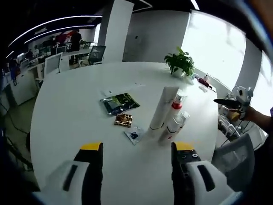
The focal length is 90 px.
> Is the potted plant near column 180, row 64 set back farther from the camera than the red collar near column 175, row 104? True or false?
true
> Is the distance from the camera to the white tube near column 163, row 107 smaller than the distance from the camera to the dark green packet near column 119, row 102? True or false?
true
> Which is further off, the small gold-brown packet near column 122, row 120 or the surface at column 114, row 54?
surface at column 114, row 54
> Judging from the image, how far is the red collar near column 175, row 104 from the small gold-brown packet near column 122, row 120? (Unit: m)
0.197
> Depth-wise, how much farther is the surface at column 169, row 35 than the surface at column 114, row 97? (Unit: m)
1.558
